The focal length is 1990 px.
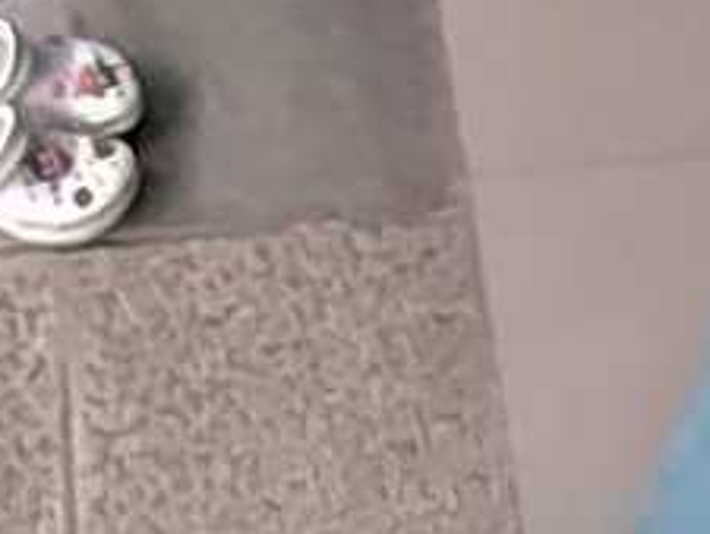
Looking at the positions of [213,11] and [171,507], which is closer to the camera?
[171,507]

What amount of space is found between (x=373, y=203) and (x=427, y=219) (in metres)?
0.055

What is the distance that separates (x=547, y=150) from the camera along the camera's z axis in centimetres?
203.4

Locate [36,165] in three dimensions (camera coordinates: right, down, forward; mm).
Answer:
(-301, -95, 1874)

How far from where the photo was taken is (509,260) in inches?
77.48

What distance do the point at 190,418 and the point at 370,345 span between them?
0.184m

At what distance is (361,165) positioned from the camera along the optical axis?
198.2 cm

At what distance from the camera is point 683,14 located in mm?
2091

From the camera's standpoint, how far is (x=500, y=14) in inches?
84.86

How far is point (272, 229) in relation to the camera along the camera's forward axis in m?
1.922

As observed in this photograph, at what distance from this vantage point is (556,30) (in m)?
2.131

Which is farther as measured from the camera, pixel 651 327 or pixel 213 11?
pixel 213 11

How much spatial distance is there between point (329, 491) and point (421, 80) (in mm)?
457

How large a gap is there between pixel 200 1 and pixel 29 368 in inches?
17.96

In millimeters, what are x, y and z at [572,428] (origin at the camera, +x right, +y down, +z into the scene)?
(202, 149, 1842)

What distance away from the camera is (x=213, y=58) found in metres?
2.049

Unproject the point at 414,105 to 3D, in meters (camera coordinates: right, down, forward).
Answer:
(0.061, -0.163, 2.018)

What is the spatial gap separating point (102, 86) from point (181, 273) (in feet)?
0.646

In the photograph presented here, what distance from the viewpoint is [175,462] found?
5.985ft

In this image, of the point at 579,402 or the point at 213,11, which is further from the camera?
the point at 213,11

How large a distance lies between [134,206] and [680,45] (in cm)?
59.6
